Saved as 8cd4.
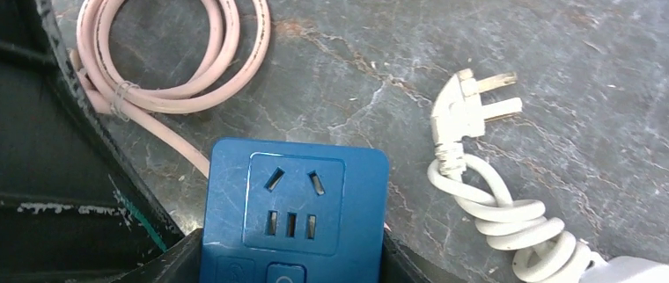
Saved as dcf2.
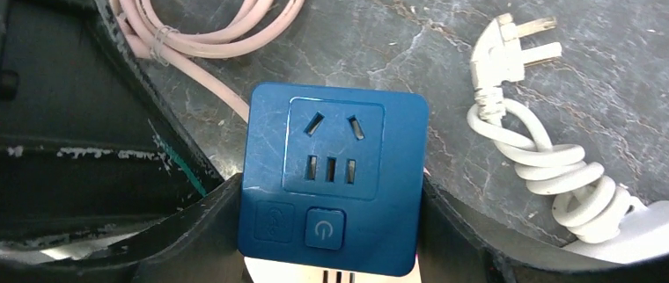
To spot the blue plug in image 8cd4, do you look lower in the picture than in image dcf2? yes
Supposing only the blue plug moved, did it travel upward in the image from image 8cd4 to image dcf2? yes
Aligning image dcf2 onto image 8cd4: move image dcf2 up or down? down
